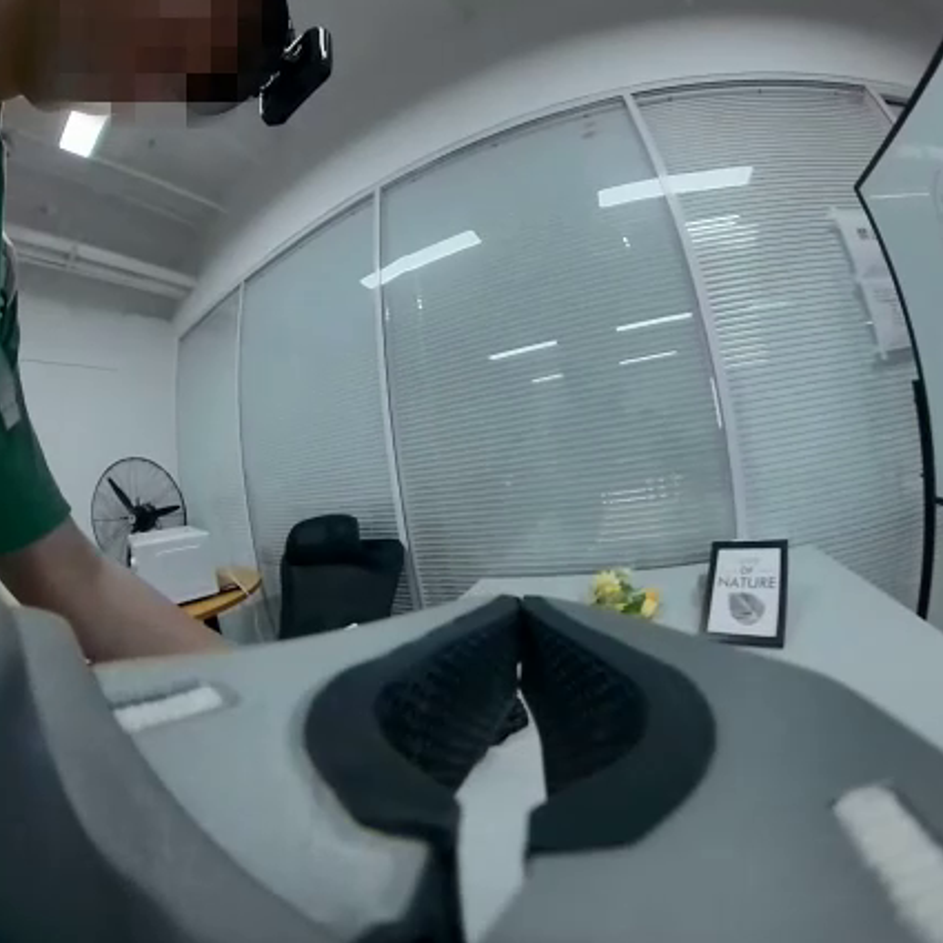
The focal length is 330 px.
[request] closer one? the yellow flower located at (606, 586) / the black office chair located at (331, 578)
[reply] That's the yellow flower.
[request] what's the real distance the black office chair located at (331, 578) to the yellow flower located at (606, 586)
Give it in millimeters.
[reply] Best guess: 963 millimeters.
